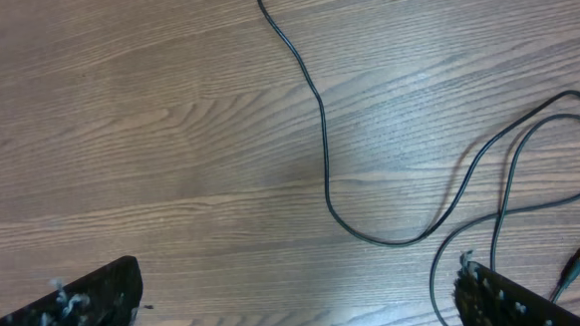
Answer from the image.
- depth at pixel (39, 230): 486 mm
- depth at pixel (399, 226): 384 mm
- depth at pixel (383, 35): 381 mm
